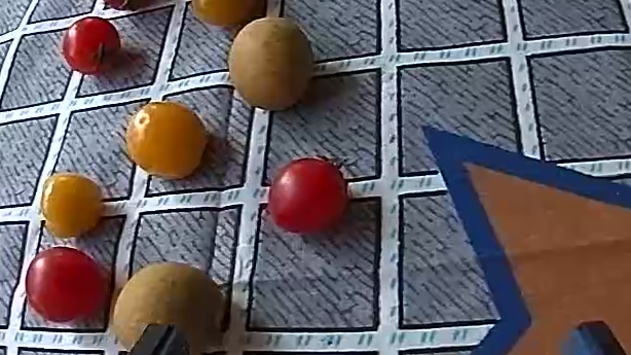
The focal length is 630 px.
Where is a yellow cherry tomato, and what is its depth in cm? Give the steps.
Location: (163, 134)
Opposite edges: (159, 176), (173, 102)
Apparent size = √((173 − 159)² + (176 − 102)²) = 75 px
True size ≈ 2.2 cm
Distance from the camera = focal length × true size ÷ apparent size = 630 × 2.2 ÷ 75 = 18.5 cm
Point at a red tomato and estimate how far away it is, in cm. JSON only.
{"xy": [67, 287], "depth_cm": 15.9}
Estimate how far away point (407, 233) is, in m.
0.17
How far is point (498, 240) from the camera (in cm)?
16.1
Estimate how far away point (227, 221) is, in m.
0.18
